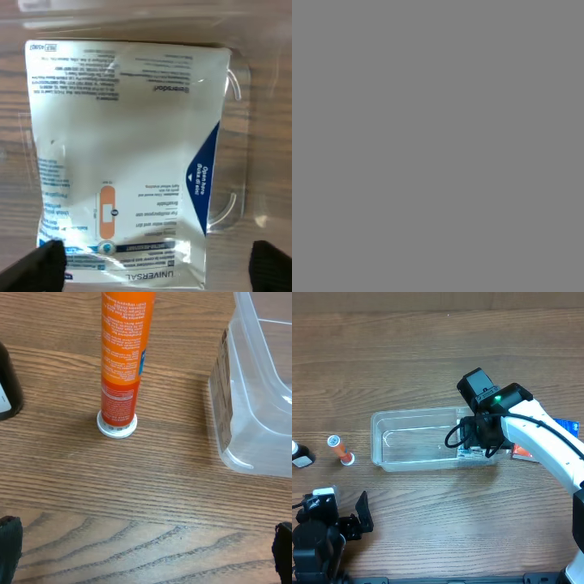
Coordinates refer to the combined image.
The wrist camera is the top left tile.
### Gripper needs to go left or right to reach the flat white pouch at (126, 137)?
left

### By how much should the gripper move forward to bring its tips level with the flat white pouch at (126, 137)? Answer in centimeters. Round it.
4

